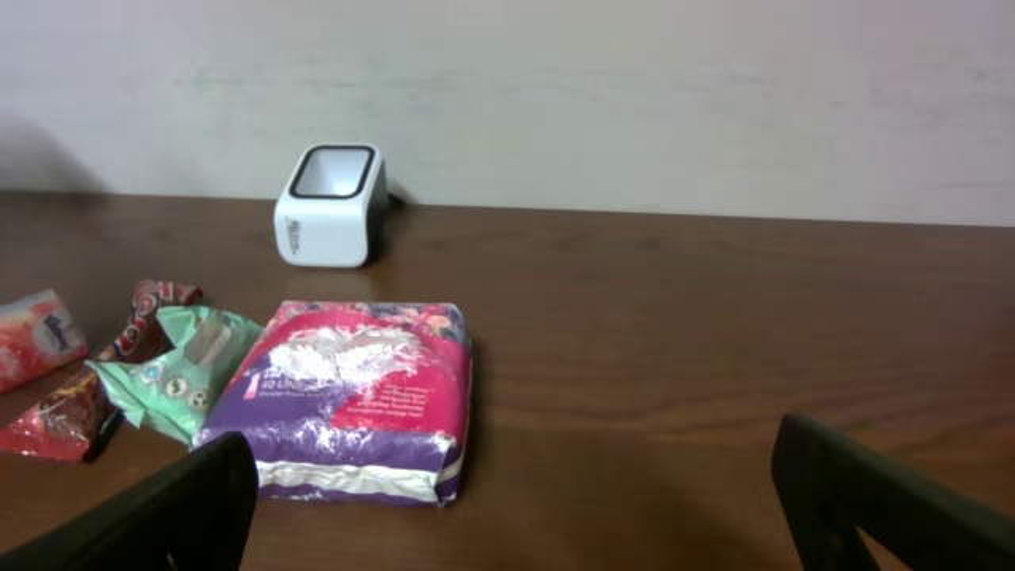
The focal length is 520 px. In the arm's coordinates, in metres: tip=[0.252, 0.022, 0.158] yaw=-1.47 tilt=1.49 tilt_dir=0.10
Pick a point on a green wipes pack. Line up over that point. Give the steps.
Green wipes pack: at (164, 390)
Spot straight below the gripper: below the image
Offset right in the image ≈ -0.194 m
Offset up in the image ≈ 0.156 m
Image right, in the arm's axes = (cos(yaw), sin(yaw)) = (cos(-1.47), sin(-1.47)) = (0.101, -0.995)
Image up, in the arm's axes = (-sin(yaw), cos(yaw)) = (0.995, 0.101)
Move = offset right * image right + offset up * image up = -0.194 * (0.101, -0.995) + 0.156 * (0.995, 0.101) = (0.136, 0.209) m
New position = tip + move = (0.252, 0.022) + (0.136, 0.209) = (0.388, 0.231) m
Length of the move = sqrt(0.136^2 + 0.209^2) = 0.249 m
Already lined up (within 0.02 m)? 0.249 >= 0.02, so no
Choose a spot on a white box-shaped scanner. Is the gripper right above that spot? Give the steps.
White box-shaped scanner: at (333, 203)
Spot straight below the gripper: below the image
Offset right in the image ≈ -0.159 m
Offset up in the image ≈ 0.378 m
Image right, in the arm's axes = (cos(yaw), sin(yaw)) = (cos(-1.47), sin(-1.47)) = (0.101, -0.995)
Image up, in the arm's axes = (-sin(yaw), cos(yaw)) = (0.995, 0.101)
Move = offset right * image right + offset up * image up = -0.159 * (0.101, -0.995) + 0.378 * (0.995, 0.101) = (0.360, 0.196) m
New position = tip + move = (0.252, 0.022) + (0.360, 0.196) = (0.612, 0.218) m
Length of the move = sqrt(0.360^2 + 0.196^2) = 0.410 m
Lined up (within 0.02 m)? 0.410 >= 0.02, so no
